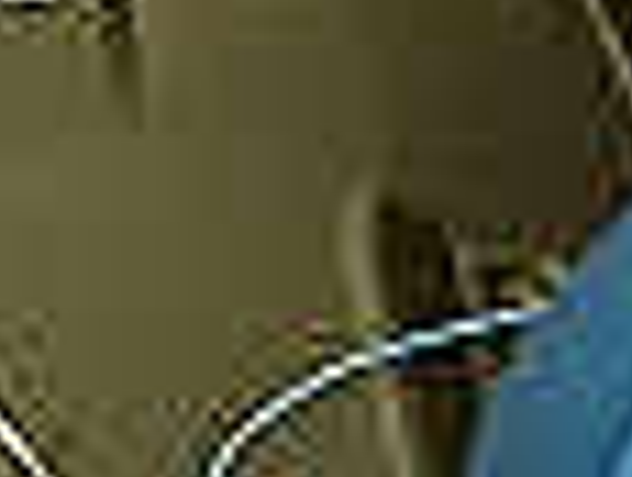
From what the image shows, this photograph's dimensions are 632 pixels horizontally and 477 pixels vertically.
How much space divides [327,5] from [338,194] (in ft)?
0.339

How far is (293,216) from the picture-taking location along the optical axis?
462mm

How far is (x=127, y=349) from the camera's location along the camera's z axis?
41.7cm

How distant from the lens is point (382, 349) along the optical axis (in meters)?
0.443

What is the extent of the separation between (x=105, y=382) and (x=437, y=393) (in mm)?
143

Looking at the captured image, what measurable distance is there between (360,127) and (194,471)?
7.24 inches

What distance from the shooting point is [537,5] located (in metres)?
0.610

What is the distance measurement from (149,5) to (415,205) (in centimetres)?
15.9

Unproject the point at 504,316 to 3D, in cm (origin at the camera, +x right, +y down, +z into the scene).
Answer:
(8.3, 3.4, 45.1)

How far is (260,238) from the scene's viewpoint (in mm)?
453

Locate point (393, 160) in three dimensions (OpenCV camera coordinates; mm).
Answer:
(38, -38, 496)

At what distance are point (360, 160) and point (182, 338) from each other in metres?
0.125

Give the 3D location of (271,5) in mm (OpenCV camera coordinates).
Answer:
(-22, -116, 497)

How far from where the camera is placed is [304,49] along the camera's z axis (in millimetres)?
493

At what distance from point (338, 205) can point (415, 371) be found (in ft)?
0.280

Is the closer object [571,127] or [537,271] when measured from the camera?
[537,271]

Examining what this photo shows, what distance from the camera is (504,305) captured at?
1.492ft

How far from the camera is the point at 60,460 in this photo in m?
0.394

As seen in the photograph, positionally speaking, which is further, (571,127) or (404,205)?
(571,127)

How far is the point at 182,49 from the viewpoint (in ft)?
1.555
